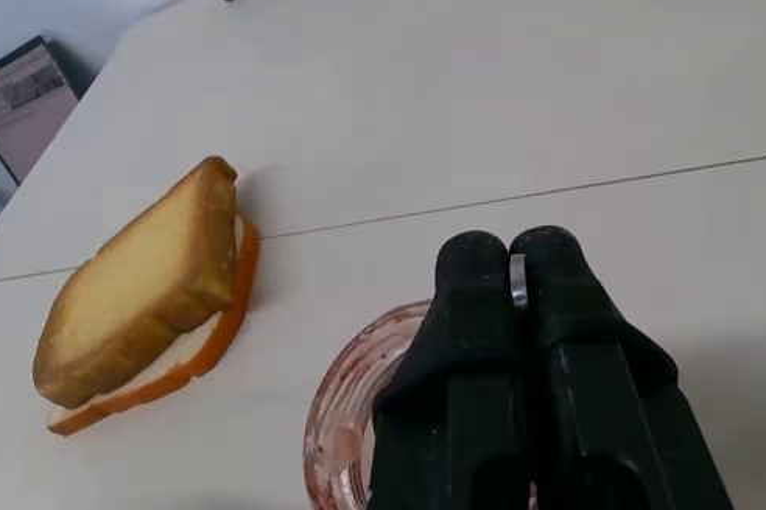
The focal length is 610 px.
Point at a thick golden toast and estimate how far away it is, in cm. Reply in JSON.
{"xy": [162, 277], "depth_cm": 30.7}
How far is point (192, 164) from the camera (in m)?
0.449
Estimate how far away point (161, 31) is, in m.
0.704
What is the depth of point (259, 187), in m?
0.377
